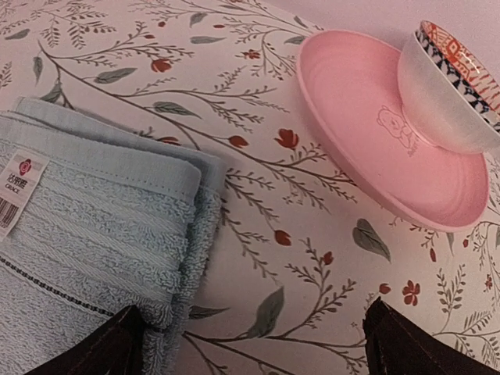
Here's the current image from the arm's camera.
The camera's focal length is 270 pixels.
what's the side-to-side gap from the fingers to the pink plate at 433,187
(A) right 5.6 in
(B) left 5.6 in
(A) right 5.6 in
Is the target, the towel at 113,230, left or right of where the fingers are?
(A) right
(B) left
(B) left
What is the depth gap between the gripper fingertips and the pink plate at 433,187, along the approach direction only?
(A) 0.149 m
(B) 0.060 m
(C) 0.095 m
(C) 0.095 m
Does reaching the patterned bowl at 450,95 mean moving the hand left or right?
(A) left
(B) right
(B) right
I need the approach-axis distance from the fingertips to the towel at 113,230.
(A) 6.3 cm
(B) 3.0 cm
(B) 3.0 cm
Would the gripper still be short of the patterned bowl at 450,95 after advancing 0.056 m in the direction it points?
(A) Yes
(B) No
(A) Yes
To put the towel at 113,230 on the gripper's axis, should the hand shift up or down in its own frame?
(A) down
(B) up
(B) up
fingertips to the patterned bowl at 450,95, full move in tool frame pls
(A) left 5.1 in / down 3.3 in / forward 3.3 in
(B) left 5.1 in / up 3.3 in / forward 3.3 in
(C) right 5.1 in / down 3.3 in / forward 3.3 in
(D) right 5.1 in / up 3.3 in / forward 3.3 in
(D) right 5.1 in / up 3.3 in / forward 3.3 in
